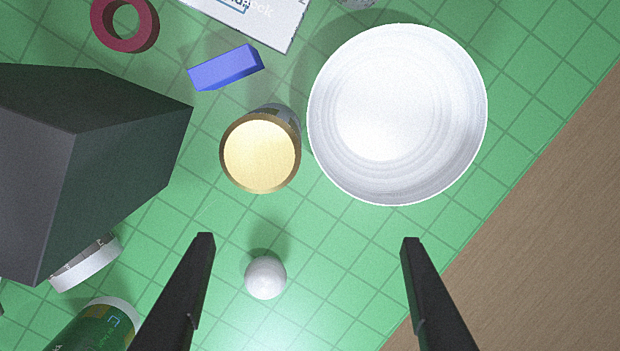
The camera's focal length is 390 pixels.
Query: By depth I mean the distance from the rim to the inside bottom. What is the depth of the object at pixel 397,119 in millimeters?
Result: 57 millimetres
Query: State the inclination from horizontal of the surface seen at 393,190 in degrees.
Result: 68 degrees
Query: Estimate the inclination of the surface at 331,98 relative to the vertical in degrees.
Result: 46 degrees
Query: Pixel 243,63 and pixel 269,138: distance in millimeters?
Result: 86 millimetres
